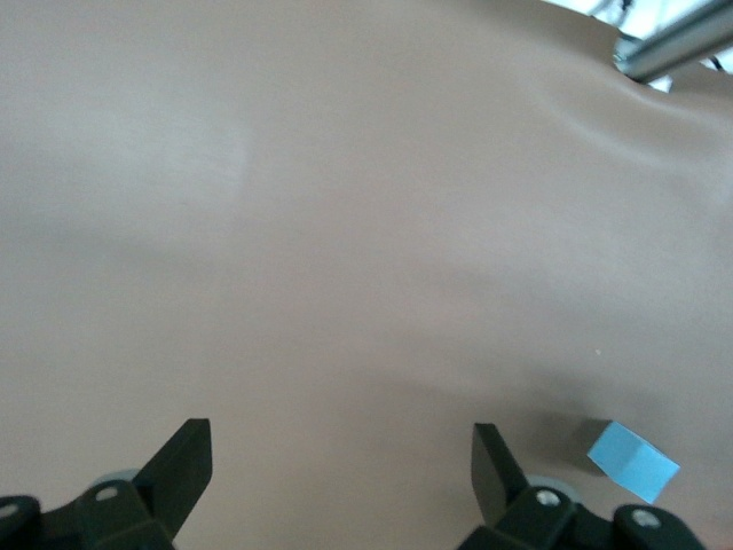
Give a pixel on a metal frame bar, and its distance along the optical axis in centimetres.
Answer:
column 675, row 46, 44.8 cm
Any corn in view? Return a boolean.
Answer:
false
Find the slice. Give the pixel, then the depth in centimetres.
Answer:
I don't see the slice anywhere in the frame.
